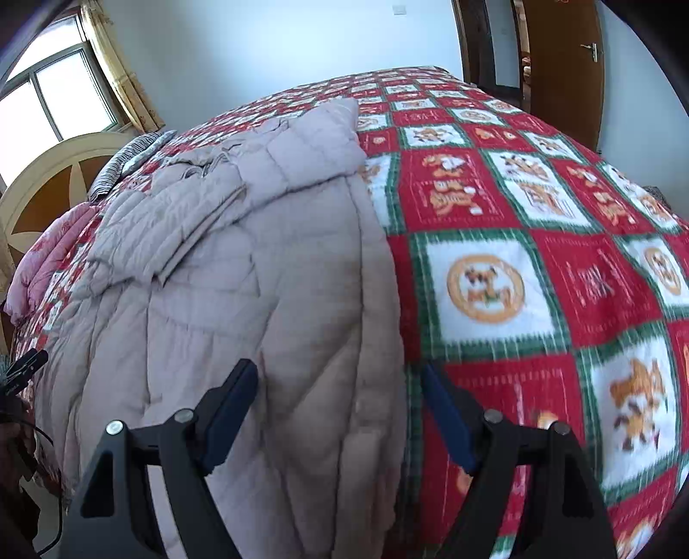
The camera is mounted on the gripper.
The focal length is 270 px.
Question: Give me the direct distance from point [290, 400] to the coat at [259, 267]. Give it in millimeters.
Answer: About 99 mm.

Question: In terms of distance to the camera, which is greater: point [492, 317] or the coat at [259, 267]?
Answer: The coat at [259, 267], it's more distant.

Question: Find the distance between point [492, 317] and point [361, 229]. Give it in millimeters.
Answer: I'd say 100 mm.

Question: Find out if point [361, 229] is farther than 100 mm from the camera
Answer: yes

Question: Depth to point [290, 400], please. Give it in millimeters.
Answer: Roughly 106 mm.

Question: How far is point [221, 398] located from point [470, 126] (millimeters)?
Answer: Best guess: 426 mm.

